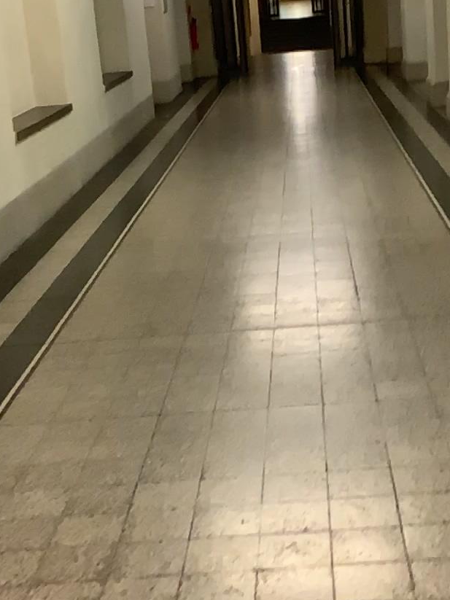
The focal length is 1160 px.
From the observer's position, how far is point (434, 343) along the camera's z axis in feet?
15.7

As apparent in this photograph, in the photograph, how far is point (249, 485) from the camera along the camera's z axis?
3.64 metres

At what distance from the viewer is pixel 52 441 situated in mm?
4133

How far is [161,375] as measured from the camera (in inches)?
186

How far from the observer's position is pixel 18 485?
3792 millimetres

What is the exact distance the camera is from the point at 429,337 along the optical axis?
191 inches
